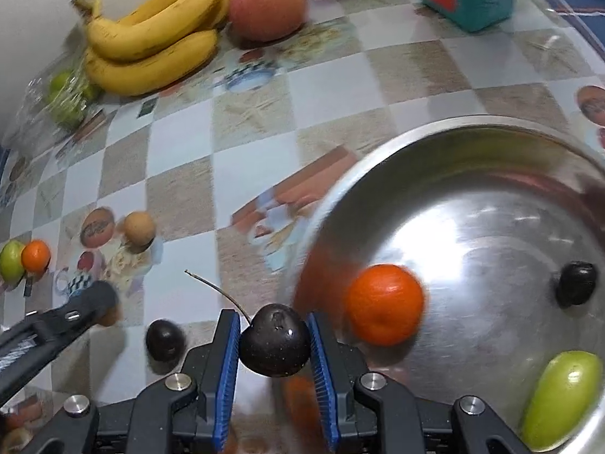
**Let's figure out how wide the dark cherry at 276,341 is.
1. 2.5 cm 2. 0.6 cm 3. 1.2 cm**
1

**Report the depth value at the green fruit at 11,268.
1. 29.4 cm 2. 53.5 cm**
1

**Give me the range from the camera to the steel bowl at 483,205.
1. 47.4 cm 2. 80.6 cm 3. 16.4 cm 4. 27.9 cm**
3

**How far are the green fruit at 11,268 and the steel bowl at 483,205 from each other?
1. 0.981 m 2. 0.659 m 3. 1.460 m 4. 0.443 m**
4

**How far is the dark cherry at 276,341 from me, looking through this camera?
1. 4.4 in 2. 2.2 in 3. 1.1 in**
1

